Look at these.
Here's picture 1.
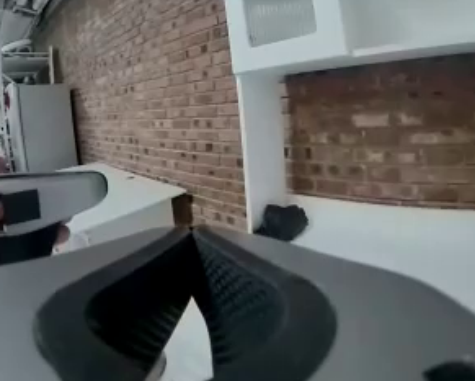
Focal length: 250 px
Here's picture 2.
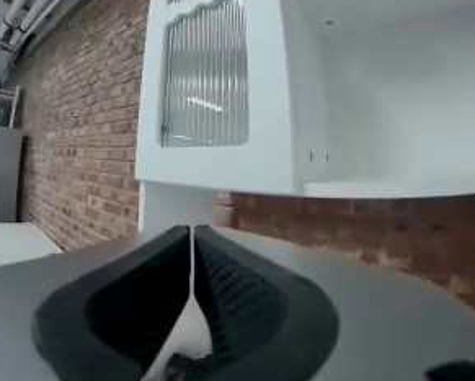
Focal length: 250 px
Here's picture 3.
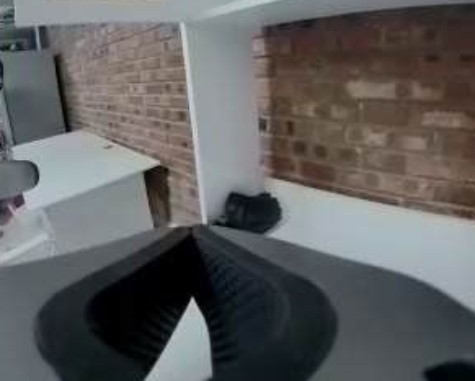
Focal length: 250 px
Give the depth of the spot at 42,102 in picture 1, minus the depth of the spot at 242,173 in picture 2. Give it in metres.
1.387 m
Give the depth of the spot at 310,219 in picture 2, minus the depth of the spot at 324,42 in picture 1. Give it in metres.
0.158 m
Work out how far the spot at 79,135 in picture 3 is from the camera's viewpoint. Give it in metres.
1.677 m
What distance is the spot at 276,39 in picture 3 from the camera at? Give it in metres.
0.598 m
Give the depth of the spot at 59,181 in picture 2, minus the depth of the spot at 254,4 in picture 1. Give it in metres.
0.829 m
